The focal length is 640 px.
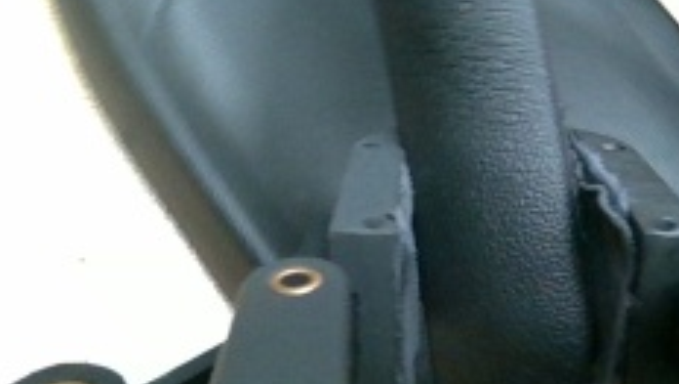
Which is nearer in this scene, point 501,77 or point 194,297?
point 501,77

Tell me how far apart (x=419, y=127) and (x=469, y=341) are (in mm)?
30

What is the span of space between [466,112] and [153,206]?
0.07m

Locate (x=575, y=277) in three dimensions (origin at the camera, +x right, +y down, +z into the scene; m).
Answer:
(0.032, 0.011, 0.082)

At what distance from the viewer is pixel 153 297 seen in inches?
4.95

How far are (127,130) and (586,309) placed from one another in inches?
3.36

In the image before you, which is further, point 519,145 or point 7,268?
point 7,268

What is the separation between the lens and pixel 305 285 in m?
0.07

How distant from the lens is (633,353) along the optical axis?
0.08m

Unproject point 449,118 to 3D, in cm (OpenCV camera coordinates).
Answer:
(1.5, -1.0, 8.6)

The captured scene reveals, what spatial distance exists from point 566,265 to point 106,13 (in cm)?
9.0

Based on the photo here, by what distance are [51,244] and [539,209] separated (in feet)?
0.30

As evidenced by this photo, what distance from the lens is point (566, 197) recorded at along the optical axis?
8.3cm

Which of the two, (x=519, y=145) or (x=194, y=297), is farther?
(x=194, y=297)

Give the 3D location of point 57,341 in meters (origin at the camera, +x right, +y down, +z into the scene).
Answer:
(-0.050, 0.027, 0.121)

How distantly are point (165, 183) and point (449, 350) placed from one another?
60 millimetres

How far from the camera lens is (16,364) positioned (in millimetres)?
120

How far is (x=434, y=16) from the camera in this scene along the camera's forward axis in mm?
87

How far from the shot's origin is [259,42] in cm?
12.5

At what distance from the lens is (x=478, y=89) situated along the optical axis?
3.33 inches

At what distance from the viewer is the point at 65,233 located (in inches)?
5.03
